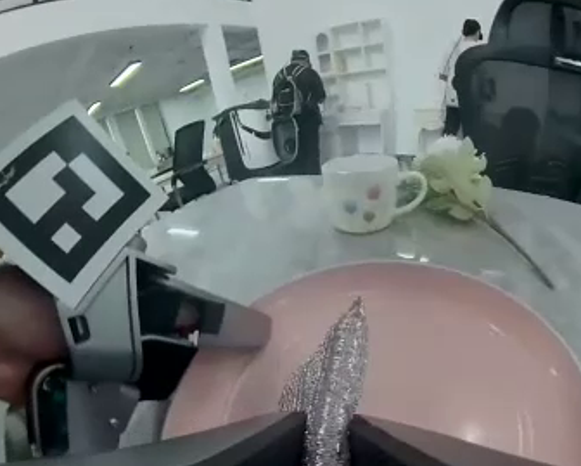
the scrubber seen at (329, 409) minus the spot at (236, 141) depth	-3406 millimetres.
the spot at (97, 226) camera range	96 millimetres.
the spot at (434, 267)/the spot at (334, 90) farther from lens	The spot at (334, 90).
